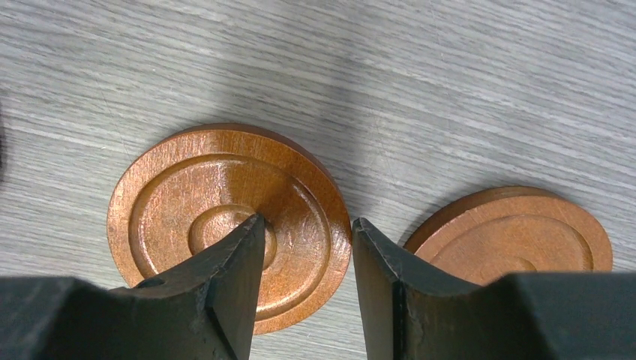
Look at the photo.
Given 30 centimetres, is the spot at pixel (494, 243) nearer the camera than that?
yes
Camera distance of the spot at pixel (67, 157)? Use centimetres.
13.9 centimetres
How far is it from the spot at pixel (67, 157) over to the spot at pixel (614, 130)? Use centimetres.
24.1 centimetres
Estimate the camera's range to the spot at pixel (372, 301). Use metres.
0.094 metres
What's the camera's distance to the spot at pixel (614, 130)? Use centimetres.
14.3 centimetres
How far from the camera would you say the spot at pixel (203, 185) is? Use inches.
5.4 inches
